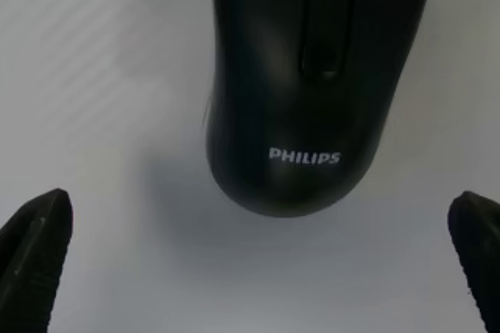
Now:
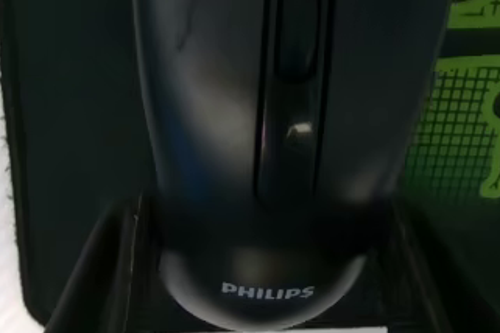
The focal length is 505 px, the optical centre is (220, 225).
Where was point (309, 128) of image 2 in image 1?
moved
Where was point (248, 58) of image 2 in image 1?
moved
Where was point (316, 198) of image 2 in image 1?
moved
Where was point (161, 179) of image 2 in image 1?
on the gripper
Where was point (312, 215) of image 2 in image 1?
moved
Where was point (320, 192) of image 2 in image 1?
moved
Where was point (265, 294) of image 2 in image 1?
on the gripper
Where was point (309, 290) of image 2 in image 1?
on the gripper
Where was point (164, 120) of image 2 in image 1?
on the gripper
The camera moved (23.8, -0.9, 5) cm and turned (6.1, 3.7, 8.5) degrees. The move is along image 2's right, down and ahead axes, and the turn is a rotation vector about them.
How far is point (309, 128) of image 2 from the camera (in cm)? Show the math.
In image 1: it moved, so can't triangulate
Depth by eye ~ 9.2 cm
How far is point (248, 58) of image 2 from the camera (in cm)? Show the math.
In image 1: it moved, so can't triangulate
Depth by eye ~ 8.6 cm
